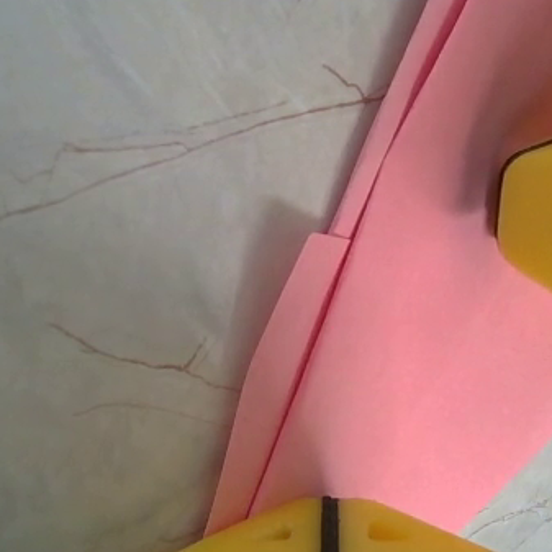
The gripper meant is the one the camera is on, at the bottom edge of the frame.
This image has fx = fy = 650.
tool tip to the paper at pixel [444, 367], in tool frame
right: 1.9 cm, up: 1.5 cm and forward: 2.1 cm

